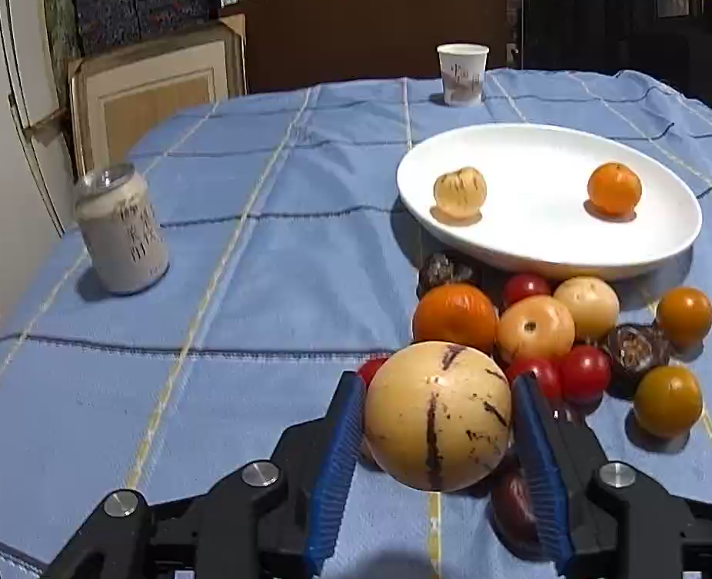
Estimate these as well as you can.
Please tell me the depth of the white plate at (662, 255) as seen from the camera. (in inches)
10.1
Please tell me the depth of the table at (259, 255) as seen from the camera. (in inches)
14.7
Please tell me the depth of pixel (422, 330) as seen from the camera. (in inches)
9.8
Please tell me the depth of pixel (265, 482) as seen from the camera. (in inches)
3.0
